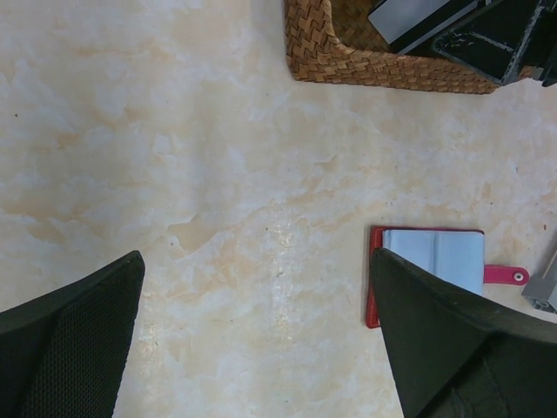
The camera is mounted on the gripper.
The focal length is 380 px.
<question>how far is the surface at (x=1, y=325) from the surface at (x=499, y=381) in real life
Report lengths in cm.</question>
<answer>9.9 centimeters</answer>
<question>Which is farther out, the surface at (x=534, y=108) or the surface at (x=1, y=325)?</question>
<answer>The surface at (x=534, y=108)</answer>
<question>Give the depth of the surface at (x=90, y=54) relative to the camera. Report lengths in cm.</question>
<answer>29.1 centimeters</answer>
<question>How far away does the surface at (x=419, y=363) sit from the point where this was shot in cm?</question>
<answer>10.6 centimeters</answer>
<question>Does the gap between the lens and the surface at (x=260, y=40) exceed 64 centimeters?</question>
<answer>No</answer>
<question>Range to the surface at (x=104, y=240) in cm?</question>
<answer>29.6 centimeters</answer>
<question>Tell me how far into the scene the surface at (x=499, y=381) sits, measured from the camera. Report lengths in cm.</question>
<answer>7.1 centimeters</answer>
